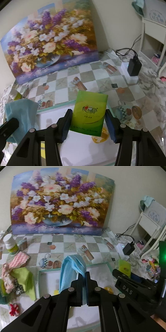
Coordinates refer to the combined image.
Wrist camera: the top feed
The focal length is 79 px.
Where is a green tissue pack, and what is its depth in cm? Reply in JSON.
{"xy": [89, 113], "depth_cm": 10.3}
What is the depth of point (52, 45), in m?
0.325
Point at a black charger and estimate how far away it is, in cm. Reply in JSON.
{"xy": [134, 66], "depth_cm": 24.0}
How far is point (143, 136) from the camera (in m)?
0.053
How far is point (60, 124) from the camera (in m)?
0.080
